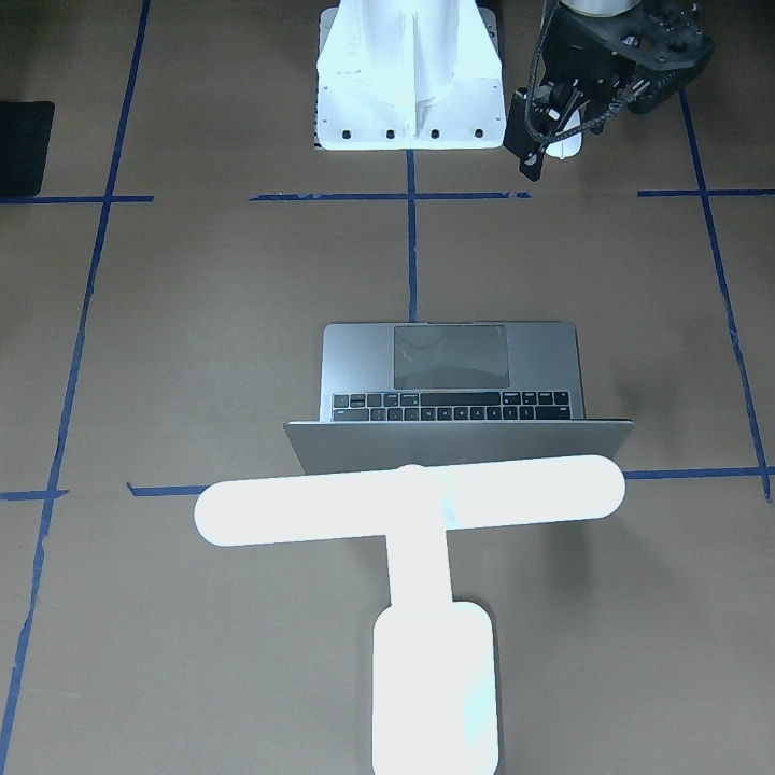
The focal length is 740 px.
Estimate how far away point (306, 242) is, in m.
0.967
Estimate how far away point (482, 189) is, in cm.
100.9
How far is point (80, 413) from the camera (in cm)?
84.9
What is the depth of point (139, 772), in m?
0.707
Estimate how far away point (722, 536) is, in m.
0.823
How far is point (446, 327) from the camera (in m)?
0.911
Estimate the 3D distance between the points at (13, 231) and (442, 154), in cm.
56.7
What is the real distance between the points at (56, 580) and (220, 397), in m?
0.254
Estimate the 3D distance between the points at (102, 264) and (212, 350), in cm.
19.1
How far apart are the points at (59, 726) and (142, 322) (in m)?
0.447
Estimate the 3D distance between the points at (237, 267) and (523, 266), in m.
0.365
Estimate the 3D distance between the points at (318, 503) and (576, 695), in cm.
41.9
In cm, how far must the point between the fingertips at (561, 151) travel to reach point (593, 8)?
17.9
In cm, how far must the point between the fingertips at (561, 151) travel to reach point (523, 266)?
25.8
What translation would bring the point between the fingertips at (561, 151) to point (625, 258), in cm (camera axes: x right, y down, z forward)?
11.7, 5.7, 25.6
